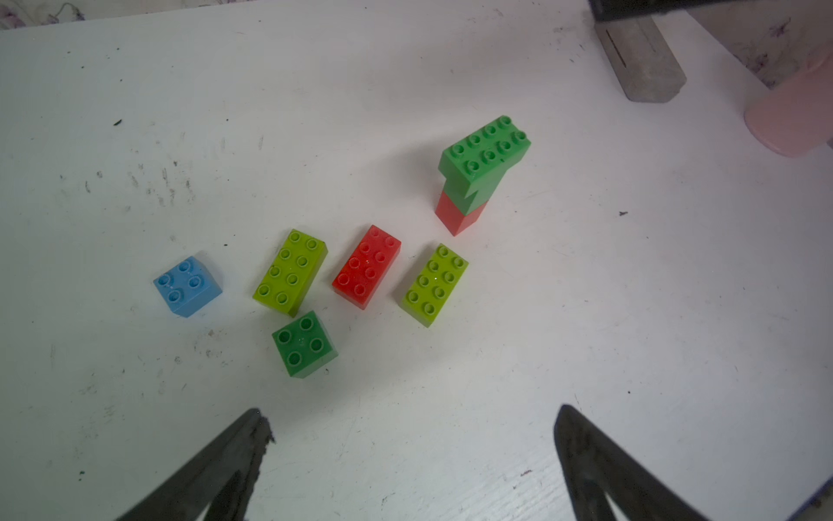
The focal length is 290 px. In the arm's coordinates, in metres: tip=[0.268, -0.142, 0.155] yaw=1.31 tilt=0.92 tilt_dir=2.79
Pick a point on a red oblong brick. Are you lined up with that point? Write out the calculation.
Red oblong brick: at (357, 281)
Going straight down, the gripper lands at: (391, 412)
Gap right in the picture ≈ -0.033 m
Gap up in the picture ≈ 0.093 m
Picture right, in the arm's axes = (cos(yaw), sin(yaw)) = (cos(1.31), sin(1.31)) = (0.258, 0.966)
Picture up, in the arm's axes = (-sin(yaw), cos(yaw)) = (-0.966, 0.258)
Move = gap right * picture right + gap up * picture up = -0.033 * (0.258, 0.966) + 0.093 * (-0.966, 0.258) = (-0.098, -0.008) m
Goal = tip + move = (0.268, -0.142) + (-0.098, -0.008) = (0.170, -0.150) m
Length of the move = sqrt((-0.098)^2 + (-0.008)^2) = 0.098 m
Lined up (within 0.02 m)? 0.098 >= 0.02, so no
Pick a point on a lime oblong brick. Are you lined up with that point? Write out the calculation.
Lime oblong brick: at (282, 290)
Going straight down, the gripper lands at: (391, 412)
Gap right in the picture ≈ -0.092 m
Gap up in the picture ≈ 0.083 m
Picture right, in the arm's axes = (cos(yaw), sin(yaw)) = (cos(1.31), sin(1.31)) = (0.258, 0.966)
Picture up, in the arm's axes = (-sin(yaw), cos(yaw)) = (-0.966, 0.258)
Move = gap right * picture right + gap up * picture up = -0.092 * (0.258, 0.966) + 0.083 * (-0.966, 0.258) = (-0.104, -0.067) m
Goal = tip + move = (0.268, -0.142) + (-0.104, -0.067) = (0.164, -0.209) m
Length of the move = sqrt((-0.104)^2 + (-0.067)^2) = 0.124 m
Lined up (within 0.02 m)? 0.124 >= 0.02, so no
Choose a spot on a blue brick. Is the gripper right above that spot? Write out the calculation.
Blue brick: at (186, 286)
Going straight down, the gripper lands at: (391, 412)
Gap right in the picture ≈ -0.164 m
Gap up in the picture ≈ 0.083 m
Picture right, in the arm's axes = (cos(yaw), sin(yaw)) = (cos(1.31), sin(1.31)) = (0.258, 0.966)
Picture up, in the arm's axes = (-sin(yaw), cos(yaw)) = (-0.966, 0.258)
Move = gap right * picture right + gap up * picture up = -0.164 * (0.258, 0.966) + 0.083 * (-0.966, 0.258) = (-0.122, -0.137) m
Goal = tip + move = (0.268, -0.142) + (-0.122, -0.137) = (0.146, -0.279) m
Length of the move = sqrt((-0.122)^2 + (-0.137)^2) = 0.183 m
Lined up (within 0.02 m)? 0.183 >= 0.02, so no
